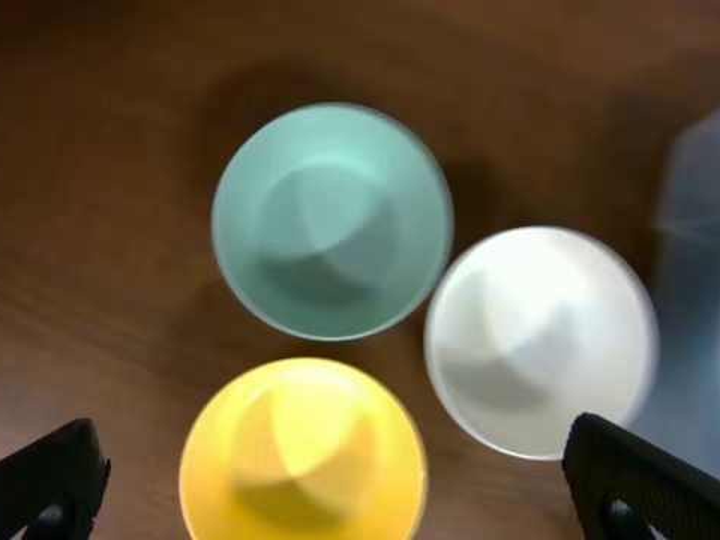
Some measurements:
Operator: Determine if the end effector, advanced 90 mm along its pointing direction, would still be short of the green cup.
(A) No (B) Yes
Robot: (B) Yes
